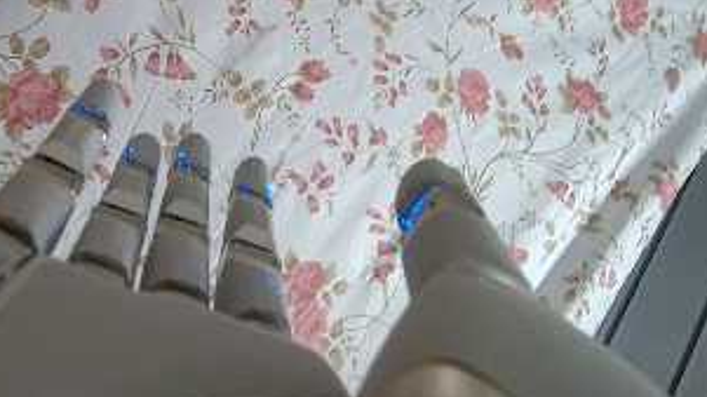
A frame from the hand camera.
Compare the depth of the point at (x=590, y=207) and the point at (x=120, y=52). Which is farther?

The point at (x=590, y=207)

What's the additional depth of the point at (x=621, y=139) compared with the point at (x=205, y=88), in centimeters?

39.0 cm

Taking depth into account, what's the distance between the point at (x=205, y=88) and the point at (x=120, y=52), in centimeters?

10.1 cm

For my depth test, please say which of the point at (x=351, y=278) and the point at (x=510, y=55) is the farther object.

The point at (x=510, y=55)

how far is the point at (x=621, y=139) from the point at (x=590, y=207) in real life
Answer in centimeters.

11.6 cm

